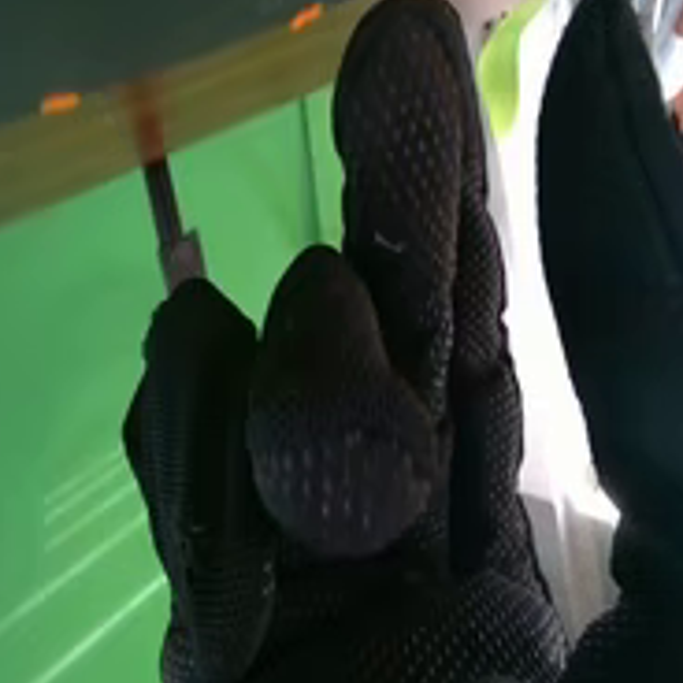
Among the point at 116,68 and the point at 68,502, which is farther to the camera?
the point at 68,502

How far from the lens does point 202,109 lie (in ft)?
1.058

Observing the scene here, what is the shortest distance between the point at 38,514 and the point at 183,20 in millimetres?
1082

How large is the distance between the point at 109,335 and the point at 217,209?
0.330 meters

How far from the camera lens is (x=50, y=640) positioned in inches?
40.65

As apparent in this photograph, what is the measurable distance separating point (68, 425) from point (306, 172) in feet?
2.450

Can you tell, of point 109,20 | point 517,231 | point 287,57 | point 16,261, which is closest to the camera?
point 109,20

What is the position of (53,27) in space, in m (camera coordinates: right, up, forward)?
(-0.121, 0.074, 0.174)

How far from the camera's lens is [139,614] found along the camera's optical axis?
1.112m

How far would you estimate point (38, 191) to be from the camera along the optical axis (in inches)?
11.55

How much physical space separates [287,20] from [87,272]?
986 millimetres

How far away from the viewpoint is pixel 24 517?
1005mm

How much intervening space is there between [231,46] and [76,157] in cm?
11.7

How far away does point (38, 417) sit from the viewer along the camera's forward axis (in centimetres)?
101.4

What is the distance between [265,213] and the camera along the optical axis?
1.223m

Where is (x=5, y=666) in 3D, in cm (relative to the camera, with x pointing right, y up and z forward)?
(-79.2, -43.1, 99.7)

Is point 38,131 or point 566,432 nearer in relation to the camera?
point 38,131

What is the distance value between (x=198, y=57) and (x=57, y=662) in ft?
3.722

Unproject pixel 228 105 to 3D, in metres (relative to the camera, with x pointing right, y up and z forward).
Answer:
(-0.092, 0.108, 0.338)

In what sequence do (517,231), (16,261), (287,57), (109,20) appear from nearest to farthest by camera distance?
(109,20) < (287,57) < (16,261) < (517,231)

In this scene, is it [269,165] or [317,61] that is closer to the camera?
[317,61]

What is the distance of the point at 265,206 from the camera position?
4.015 feet

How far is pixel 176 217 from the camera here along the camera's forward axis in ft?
1.228
